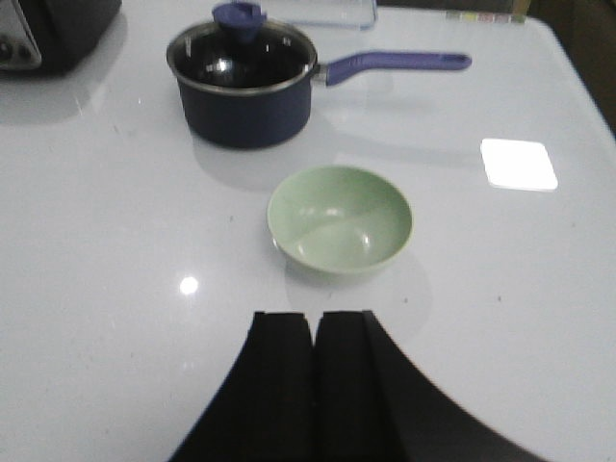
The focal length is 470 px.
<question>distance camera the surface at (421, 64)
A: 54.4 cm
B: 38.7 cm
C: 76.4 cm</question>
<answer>A</answer>
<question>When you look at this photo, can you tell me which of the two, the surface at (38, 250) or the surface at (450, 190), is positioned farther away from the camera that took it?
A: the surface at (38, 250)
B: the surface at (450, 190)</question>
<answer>B</answer>
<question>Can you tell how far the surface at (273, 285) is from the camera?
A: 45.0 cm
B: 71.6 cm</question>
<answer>A</answer>
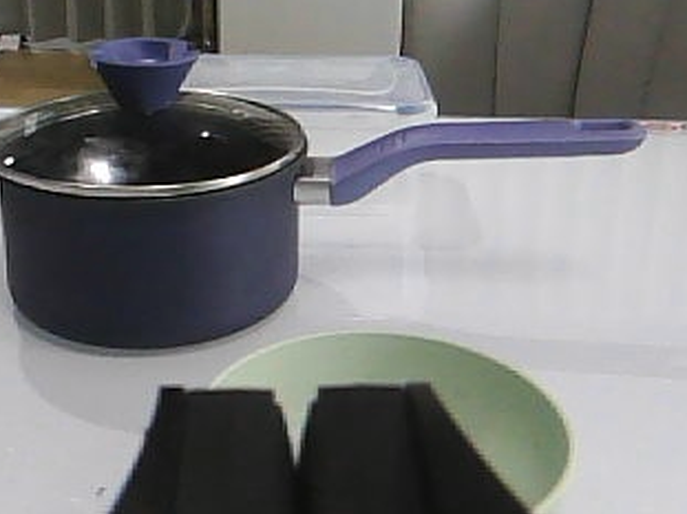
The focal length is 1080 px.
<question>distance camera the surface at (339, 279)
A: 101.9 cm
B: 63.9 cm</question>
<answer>B</answer>
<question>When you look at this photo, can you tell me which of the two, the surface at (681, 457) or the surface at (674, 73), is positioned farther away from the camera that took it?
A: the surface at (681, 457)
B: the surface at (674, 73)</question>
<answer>B</answer>
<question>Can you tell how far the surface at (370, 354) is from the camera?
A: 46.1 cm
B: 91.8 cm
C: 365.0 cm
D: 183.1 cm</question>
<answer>A</answer>
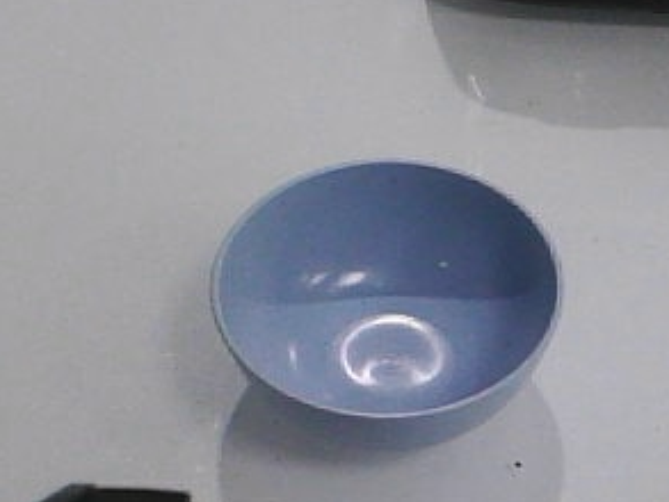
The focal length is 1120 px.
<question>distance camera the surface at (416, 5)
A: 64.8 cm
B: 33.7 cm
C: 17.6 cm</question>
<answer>A</answer>
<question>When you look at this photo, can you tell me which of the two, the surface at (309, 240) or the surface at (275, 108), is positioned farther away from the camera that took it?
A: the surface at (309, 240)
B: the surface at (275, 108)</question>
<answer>B</answer>
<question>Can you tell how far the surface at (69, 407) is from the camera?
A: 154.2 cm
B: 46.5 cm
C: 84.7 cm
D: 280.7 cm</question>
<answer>B</answer>
